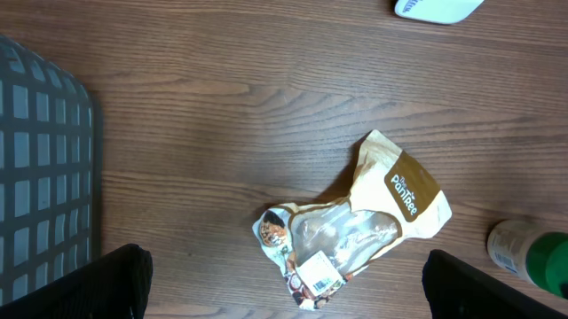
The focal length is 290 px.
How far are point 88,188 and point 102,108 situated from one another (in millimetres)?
103

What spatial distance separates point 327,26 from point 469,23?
18.4 centimetres

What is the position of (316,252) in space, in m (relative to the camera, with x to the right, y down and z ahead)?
(0.036, 0.107, 0.334)

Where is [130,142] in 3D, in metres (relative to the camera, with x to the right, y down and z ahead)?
(-0.190, -0.023, 0.352)

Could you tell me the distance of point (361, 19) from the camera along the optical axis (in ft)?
1.184

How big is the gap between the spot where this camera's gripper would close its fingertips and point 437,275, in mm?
48

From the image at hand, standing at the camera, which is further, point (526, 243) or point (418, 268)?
point (418, 268)

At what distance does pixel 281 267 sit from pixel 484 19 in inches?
15.94

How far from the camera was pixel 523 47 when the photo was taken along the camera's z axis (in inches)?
14.66

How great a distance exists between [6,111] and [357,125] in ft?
1.076

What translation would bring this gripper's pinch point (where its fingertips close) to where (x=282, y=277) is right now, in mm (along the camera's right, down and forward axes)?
(-3, 116, 272)

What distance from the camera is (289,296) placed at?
1.210 ft

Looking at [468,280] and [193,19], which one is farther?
[193,19]

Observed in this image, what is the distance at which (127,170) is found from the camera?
0.353m

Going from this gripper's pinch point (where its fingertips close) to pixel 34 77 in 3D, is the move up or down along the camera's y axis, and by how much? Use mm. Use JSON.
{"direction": "up", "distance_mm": 98}

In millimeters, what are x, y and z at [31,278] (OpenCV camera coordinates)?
(-195, 91, 219)

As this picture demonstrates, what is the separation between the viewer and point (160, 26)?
35.0 cm

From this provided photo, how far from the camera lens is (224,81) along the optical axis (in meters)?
0.356

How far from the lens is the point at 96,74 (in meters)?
0.347

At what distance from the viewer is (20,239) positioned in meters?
0.208

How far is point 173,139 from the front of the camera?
35.5 cm

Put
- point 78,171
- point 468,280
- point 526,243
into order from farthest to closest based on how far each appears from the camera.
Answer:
point 526,243
point 78,171
point 468,280

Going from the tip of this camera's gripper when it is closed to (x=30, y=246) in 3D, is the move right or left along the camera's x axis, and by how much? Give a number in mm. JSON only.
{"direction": "left", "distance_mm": 194}

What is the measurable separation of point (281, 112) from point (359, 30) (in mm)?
143

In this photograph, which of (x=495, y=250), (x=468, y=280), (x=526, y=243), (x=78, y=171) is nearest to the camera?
(x=468, y=280)

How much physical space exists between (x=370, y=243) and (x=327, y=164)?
108mm
